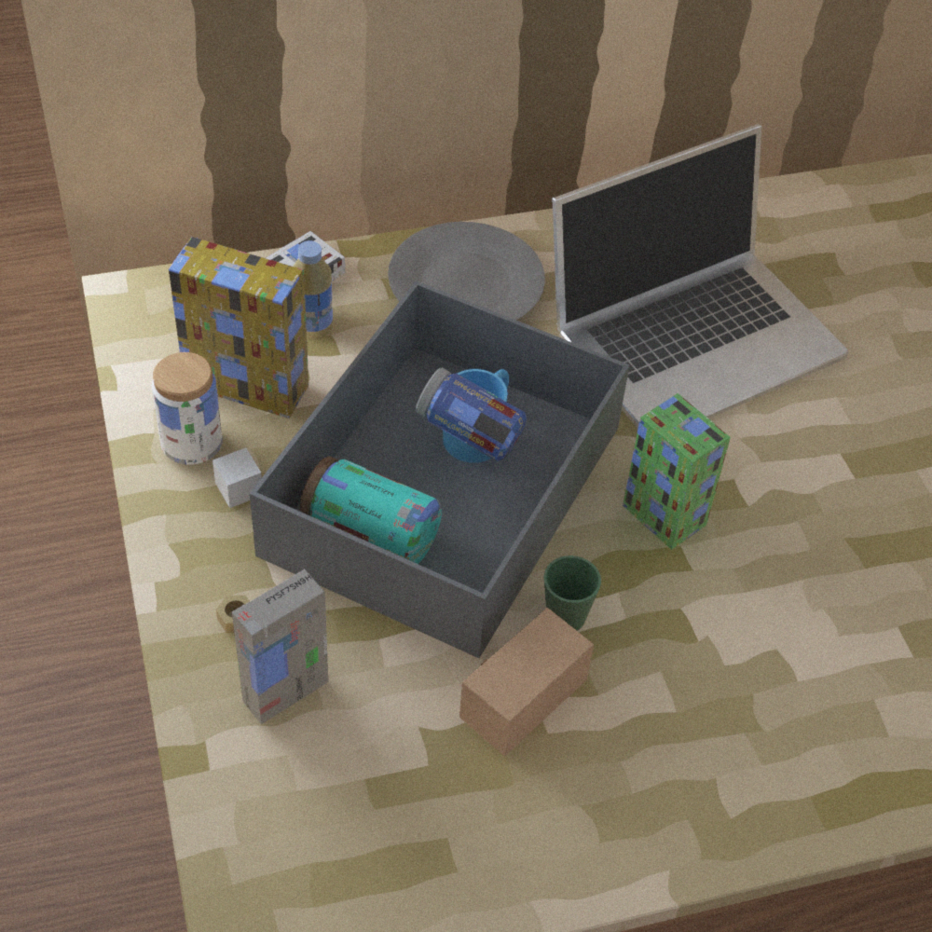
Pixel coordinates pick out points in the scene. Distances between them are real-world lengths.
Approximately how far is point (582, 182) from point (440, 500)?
0.712 meters

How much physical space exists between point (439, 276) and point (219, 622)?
63.5 centimetres

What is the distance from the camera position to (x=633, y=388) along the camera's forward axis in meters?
2.064

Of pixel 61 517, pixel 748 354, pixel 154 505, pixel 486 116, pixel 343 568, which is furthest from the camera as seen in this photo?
pixel 61 517

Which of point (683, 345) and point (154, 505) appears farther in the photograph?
point (683, 345)

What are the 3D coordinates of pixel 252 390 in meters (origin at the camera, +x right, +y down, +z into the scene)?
(-0.272, -0.096, 2.002)

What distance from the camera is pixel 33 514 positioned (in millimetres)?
2699

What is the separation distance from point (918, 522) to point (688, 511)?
0.313m

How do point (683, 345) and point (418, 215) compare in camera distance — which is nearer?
point (683, 345)

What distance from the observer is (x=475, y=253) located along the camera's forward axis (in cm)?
222.6

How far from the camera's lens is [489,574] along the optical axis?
1.874 m

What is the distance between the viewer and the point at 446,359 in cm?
209.0

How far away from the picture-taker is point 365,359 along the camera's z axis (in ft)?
6.385

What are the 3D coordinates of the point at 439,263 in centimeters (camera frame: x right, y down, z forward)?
(-3.7, -28.5, 221.0)

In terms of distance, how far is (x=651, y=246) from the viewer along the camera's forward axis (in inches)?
83.74

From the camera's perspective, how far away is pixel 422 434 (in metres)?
2.008

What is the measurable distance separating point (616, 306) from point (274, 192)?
0.530m
